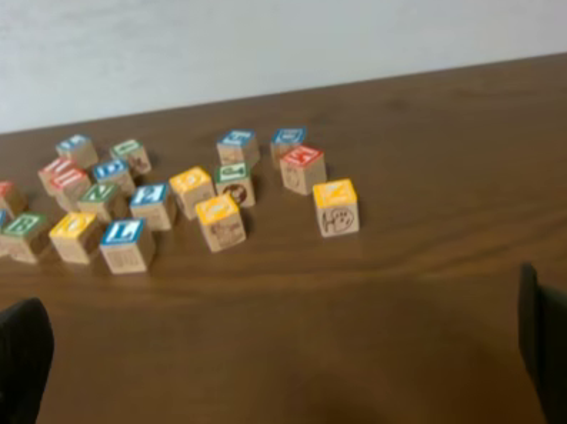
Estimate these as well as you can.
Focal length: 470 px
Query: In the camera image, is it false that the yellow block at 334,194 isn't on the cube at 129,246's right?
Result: Yes
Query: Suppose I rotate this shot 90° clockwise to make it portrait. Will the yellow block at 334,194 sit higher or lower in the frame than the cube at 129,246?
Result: Lower
